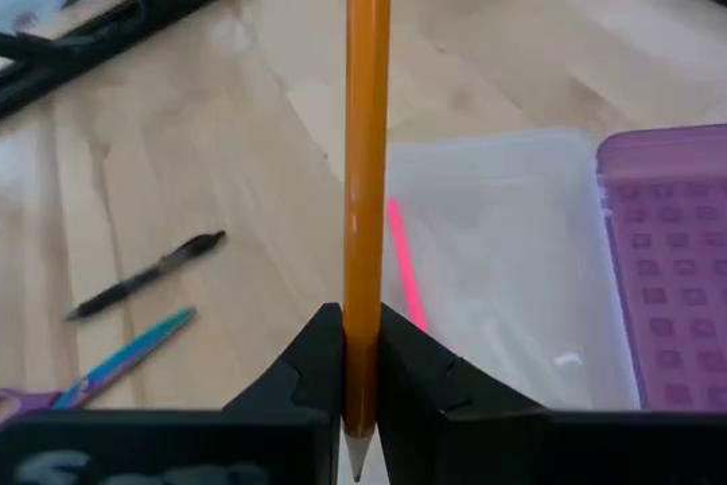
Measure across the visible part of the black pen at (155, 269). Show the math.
True size ≈ 14.0 cm
Endpoints: (69, 320), (223, 231)
Size in pixels = √((223 − 69)² + (320 − 231)²) = 178 px
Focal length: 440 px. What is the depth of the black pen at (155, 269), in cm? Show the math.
Depth = focal length × true size / size in pixels = 440 × 14.0 / 178 = 34.6 cm
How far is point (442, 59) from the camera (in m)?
0.364
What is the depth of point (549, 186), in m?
0.276
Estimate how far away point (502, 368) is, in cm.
23.7
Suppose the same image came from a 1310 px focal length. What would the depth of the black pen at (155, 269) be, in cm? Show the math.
Depth = focal length × true size / size in pixels = 1310 × 14.0 / 178 = 103.0 cm
